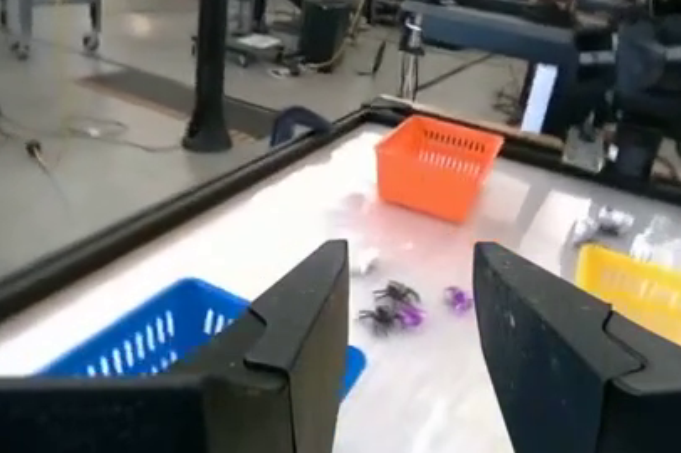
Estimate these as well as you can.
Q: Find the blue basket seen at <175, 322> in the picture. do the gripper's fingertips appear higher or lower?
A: higher
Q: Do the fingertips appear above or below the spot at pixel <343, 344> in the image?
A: above
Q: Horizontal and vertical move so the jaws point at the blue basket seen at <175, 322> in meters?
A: left 0.111 meters, down 0.120 meters
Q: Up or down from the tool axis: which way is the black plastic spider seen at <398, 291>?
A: down
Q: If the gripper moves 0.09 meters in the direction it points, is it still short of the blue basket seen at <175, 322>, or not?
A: yep
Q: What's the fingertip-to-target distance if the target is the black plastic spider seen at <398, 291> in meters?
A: approx. 0.306 meters
